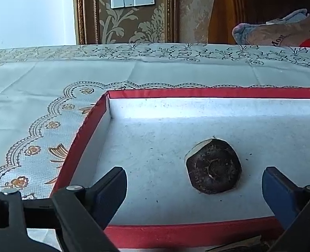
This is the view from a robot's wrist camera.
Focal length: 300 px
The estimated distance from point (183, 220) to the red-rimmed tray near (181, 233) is 4.3 cm.
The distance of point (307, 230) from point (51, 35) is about 95.4 cm.
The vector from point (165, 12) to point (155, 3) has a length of 6.2 cm.
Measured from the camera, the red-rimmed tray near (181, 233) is 16.8 cm away.
